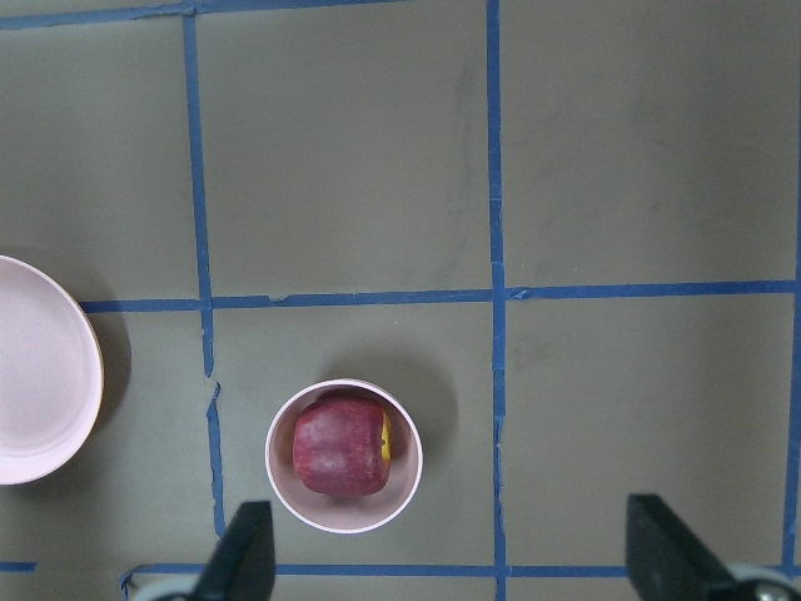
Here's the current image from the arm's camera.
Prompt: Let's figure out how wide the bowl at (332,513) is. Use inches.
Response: 4.8 in

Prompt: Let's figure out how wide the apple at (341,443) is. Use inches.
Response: 2.8 in

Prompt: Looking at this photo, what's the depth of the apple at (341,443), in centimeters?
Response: 43.3 cm

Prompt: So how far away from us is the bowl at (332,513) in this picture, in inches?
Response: 17.9 in

